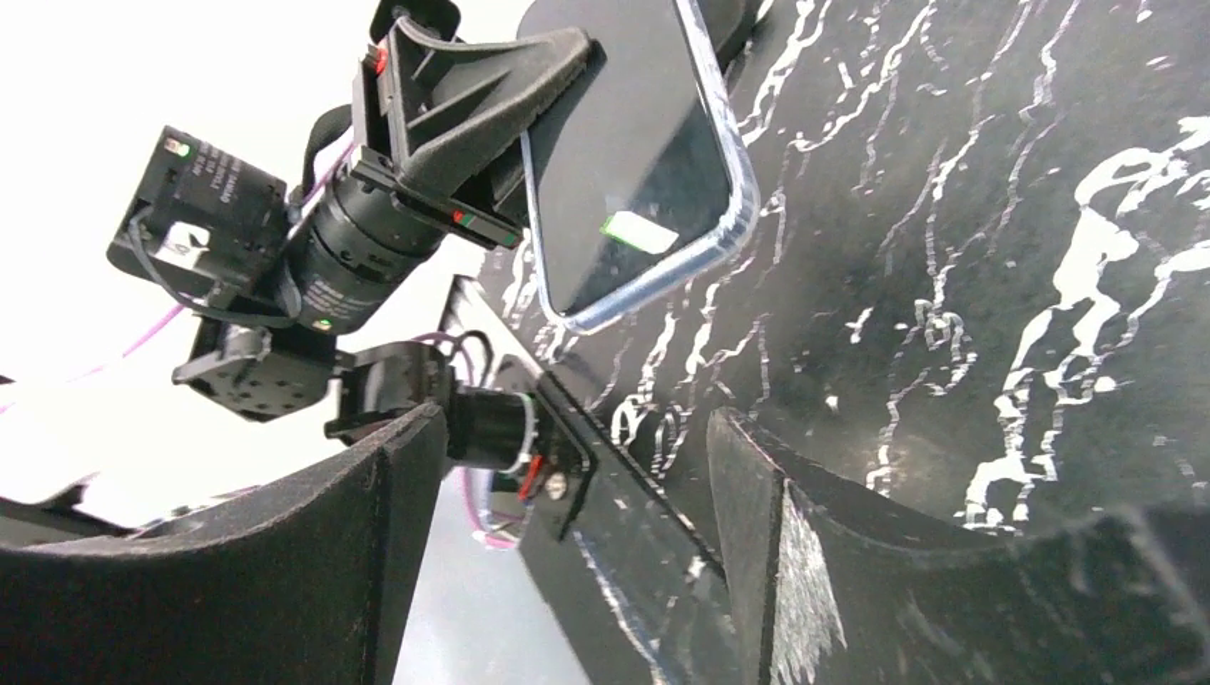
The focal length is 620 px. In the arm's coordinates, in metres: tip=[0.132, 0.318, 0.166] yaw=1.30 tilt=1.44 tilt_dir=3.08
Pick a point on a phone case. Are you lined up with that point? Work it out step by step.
Phone case: pixel (719, 243)
Where the gripper would land if lowered vertically: (927, 490)
Error right in the image: about 0.031 m (measured parallel to the ground, though from here the point appears left of the landing spot)
Error up in the image: about 0.042 m
Image right, in the arm's axes = (cos(yaw), sin(yaw)) = (cos(1.30), sin(1.30)) = (0.267, 0.964)
Image up, in the arm's axes = (-sin(yaw), cos(yaw)) = (-0.964, 0.267)
Move = error right * image right + error up * image up = 0.031 * (0.267, 0.964) + 0.042 * (-0.964, 0.267) = (-0.032, 0.041) m
Target = tip + move = (0.132, 0.318) + (-0.032, 0.041) = (0.100, 0.359) m
Length of the move = sqrt((-0.032)^2 + 0.041^2) = 0.052 m
Lined up (within 0.02 m)? 0.052 >= 0.02, so no
